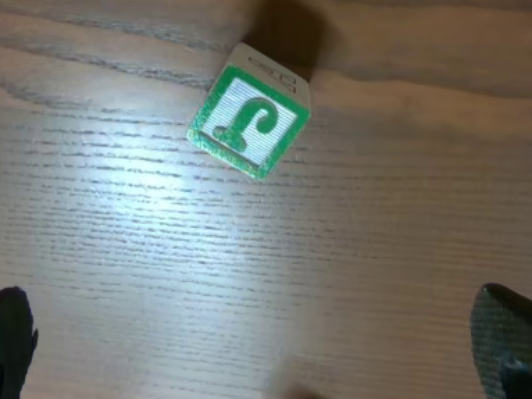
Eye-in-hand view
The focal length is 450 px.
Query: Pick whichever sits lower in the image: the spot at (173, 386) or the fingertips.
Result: the spot at (173, 386)
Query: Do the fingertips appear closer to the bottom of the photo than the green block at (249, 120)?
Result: yes
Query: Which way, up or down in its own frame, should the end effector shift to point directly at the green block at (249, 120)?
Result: up
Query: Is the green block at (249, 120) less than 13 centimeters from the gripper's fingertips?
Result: yes
